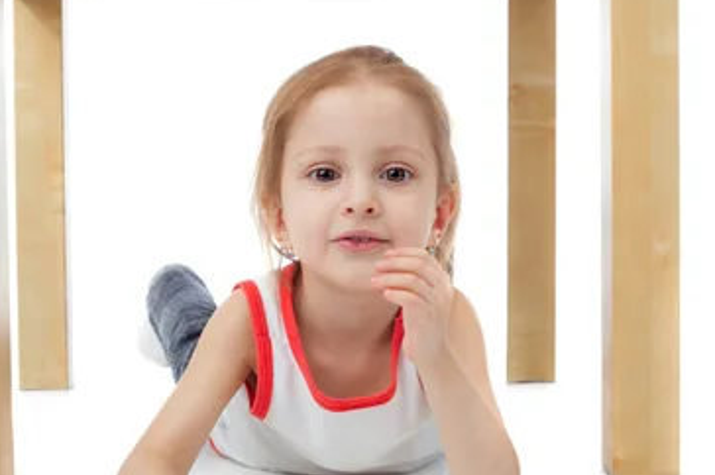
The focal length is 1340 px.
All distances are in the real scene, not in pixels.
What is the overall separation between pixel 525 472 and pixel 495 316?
27.5 inches

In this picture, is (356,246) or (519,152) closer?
(356,246)

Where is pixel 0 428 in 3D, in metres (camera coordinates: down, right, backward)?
(0.19, -0.35, -1.30)

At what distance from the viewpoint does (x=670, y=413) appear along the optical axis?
51.8 inches

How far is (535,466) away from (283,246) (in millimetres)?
349

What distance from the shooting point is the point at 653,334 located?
1312mm

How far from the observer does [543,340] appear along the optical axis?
72.9 inches

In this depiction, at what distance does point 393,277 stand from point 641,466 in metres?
0.36

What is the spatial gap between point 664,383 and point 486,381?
18 centimetres

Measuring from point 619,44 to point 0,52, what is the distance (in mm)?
609

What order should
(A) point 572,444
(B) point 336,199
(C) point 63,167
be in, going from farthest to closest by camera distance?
(C) point 63,167 → (A) point 572,444 → (B) point 336,199

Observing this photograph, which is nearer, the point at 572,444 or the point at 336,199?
the point at 336,199

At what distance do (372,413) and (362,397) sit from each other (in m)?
0.02

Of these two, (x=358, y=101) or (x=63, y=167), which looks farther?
(x=63, y=167)

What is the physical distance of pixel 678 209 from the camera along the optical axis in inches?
51.5

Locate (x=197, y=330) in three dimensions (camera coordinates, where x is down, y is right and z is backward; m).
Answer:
(0.12, -0.20, -1.66)

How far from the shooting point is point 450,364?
118 centimetres

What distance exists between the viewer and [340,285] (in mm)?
1246

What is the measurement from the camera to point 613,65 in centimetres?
131

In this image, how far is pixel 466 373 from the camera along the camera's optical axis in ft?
3.98

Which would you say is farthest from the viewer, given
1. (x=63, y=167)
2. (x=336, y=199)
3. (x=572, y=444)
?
(x=63, y=167)

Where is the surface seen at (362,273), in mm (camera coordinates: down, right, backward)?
(33, 4, -1223)

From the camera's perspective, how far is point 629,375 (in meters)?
1.31
